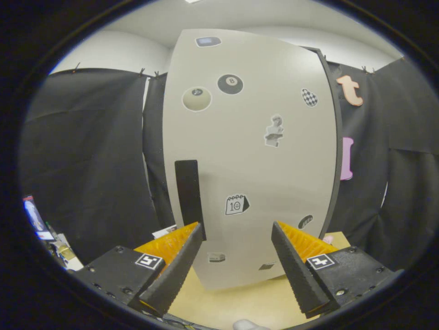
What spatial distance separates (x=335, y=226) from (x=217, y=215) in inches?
40.98

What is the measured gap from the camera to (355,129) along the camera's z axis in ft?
1.942

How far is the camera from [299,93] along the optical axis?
22.6 centimetres

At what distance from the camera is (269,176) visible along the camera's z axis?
247mm

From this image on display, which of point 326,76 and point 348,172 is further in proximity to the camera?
point 348,172

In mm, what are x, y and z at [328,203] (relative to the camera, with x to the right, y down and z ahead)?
(272, 114, 283)

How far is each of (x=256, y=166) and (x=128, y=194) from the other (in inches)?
40.10

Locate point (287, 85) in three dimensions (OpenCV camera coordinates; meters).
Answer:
(0.127, -0.178, 0.221)

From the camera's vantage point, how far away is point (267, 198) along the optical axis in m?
0.254

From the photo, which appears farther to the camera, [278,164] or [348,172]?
[348,172]

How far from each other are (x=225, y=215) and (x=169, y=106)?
0.231 meters

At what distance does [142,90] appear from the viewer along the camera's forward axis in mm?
928

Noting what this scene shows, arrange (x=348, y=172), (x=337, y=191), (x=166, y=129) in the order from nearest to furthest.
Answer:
1. (x=166, y=129)
2. (x=337, y=191)
3. (x=348, y=172)

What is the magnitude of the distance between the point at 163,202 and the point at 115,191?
0.390 m

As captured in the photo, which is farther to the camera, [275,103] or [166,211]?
[166,211]

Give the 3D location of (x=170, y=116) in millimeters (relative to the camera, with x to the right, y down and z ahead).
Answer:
(-78, -86, 210)

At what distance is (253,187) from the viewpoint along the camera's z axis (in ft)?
0.807

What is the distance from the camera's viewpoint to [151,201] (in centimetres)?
104.8

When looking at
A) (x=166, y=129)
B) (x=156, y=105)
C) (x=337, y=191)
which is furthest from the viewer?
(x=156, y=105)

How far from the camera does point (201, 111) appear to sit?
21.5cm

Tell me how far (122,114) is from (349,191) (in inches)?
66.64

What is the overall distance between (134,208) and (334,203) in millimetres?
1177

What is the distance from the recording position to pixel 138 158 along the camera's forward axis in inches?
38.84
